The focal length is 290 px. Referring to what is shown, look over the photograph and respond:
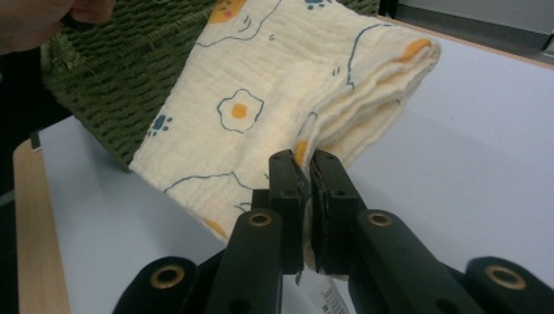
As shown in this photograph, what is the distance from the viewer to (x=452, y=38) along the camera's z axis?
0.386 meters

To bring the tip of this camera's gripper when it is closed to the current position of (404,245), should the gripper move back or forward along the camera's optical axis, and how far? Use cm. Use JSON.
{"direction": "back", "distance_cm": 5.3}

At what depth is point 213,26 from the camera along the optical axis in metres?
0.187

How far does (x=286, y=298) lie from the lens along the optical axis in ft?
0.661

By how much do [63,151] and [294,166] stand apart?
377 millimetres

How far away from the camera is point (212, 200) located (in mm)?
129

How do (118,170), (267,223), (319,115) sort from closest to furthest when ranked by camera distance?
1. (267,223)
2. (319,115)
3. (118,170)

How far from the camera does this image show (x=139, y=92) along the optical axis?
26.2 cm

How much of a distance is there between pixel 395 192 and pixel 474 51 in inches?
9.43

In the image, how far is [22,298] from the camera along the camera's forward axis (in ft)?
0.779

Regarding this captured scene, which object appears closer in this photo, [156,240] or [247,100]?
[247,100]

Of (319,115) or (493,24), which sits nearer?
(319,115)

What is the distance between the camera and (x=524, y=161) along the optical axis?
241 millimetres

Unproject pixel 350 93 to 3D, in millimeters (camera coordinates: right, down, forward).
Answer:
(30, -25, 114)

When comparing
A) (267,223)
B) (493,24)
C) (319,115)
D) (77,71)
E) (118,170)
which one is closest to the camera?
(267,223)

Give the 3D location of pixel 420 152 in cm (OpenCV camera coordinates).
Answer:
(13.5, -0.4, 26.5)

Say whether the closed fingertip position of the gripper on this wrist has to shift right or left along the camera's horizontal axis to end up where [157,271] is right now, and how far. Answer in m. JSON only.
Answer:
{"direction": "left", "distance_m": 0.032}

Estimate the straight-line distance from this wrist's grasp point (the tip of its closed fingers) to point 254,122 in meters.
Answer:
0.046

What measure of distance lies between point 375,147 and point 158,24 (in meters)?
0.409

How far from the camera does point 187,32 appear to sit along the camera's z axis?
10.07 inches

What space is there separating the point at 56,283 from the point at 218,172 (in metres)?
0.217

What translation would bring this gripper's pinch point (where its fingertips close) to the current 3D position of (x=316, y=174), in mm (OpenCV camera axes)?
(4, -1, -21)

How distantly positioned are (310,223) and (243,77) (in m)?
0.104

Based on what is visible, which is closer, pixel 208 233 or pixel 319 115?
pixel 319 115

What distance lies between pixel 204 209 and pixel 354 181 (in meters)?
0.164

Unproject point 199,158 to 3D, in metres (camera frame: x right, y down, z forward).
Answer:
(-0.040, 0.001, 0.147)

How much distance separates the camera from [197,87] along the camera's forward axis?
6.79 inches
